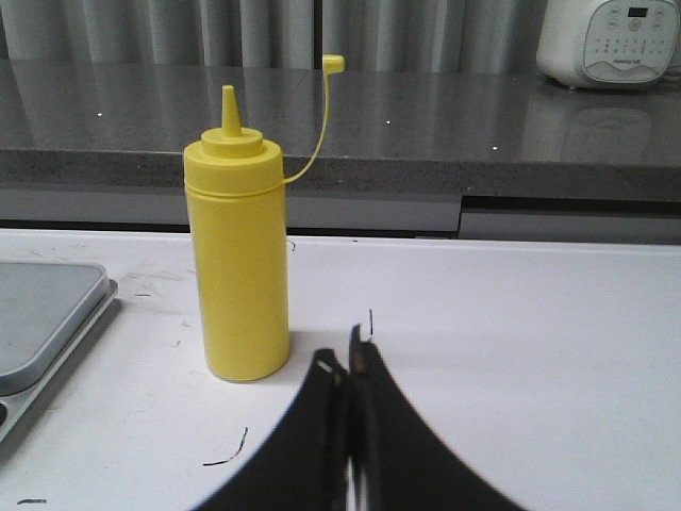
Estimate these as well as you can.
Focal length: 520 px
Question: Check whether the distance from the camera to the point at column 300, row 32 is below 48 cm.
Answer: No

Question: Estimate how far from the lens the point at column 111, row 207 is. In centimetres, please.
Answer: Roughly 59.4 cm from the viewpoint.

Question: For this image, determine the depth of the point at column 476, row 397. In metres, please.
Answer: Around 0.367 m.

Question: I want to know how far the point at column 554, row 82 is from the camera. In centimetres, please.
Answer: 101.1 cm or so.

